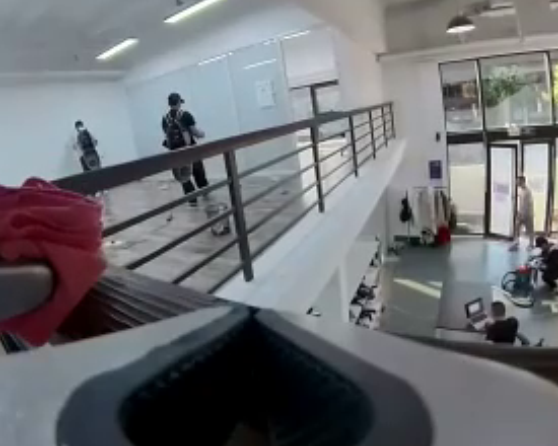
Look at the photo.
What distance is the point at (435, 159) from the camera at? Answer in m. 6.64 m
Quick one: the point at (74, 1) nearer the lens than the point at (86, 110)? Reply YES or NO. YES
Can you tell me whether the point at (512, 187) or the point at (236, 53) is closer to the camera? the point at (236, 53)
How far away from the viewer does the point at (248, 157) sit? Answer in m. 5.29 m
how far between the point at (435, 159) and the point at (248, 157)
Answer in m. 4.39 m
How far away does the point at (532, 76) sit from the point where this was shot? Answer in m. 5.23 m
